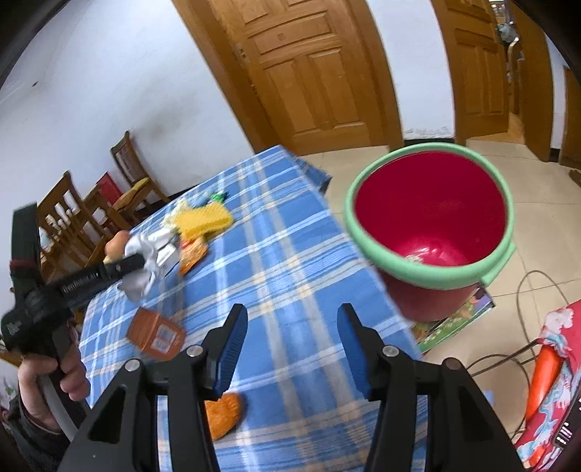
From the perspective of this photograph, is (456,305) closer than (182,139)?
Yes

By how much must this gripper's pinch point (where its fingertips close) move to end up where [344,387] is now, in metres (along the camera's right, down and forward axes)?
(0.037, 0.059, 0.004)

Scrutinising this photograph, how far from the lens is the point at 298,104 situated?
4.222 ft

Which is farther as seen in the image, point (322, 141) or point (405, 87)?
point (322, 141)

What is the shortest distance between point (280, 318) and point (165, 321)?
4.61 inches

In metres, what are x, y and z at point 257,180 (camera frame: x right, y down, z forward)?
(-0.061, -0.130, 0.384)

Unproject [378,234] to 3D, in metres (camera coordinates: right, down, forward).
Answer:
(0.167, -0.036, 0.403)

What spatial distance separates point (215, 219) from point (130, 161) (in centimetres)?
187.5

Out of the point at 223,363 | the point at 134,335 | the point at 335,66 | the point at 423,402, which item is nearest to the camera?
the point at 223,363

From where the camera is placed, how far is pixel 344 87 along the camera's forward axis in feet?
3.63

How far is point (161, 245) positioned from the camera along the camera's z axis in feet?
1.03

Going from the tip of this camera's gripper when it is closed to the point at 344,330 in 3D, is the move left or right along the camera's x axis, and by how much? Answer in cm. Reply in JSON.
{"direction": "right", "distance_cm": 2.5}

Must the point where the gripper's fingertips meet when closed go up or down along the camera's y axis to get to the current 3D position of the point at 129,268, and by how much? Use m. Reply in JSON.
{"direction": "up", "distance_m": 0.021}

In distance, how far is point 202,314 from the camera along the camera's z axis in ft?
0.73

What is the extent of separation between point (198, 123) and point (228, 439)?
1673mm

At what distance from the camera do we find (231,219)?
0.31 meters

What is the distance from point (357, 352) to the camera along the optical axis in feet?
0.26

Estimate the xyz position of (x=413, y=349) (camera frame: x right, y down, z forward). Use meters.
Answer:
(0.088, 0.069, 0.132)

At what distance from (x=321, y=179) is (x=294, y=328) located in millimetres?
471

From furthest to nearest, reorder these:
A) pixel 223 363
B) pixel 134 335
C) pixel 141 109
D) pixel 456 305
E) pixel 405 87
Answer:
pixel 141 109
pixel 405 87
pixel 456 305
pixel 134 335
pixel 223 363

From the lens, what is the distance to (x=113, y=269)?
0.512 ft

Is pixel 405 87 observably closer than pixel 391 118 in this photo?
Yes

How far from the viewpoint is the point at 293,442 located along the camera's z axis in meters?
0.12

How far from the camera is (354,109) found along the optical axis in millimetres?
1211

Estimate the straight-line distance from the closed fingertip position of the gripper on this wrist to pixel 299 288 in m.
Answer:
0.07

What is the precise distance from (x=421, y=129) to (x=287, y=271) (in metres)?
1.34

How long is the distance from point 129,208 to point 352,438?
74.52 inches
